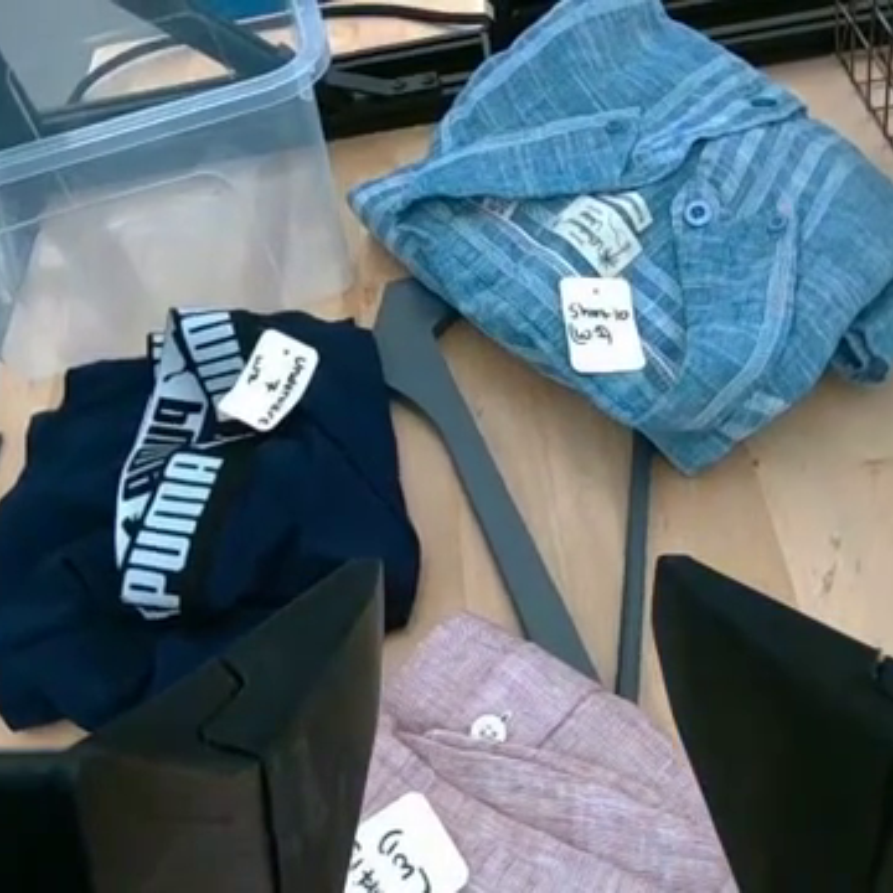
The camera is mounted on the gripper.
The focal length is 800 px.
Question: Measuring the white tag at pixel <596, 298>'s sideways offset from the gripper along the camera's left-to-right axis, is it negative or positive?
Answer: positive

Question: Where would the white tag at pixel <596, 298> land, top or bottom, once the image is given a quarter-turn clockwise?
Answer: bottom

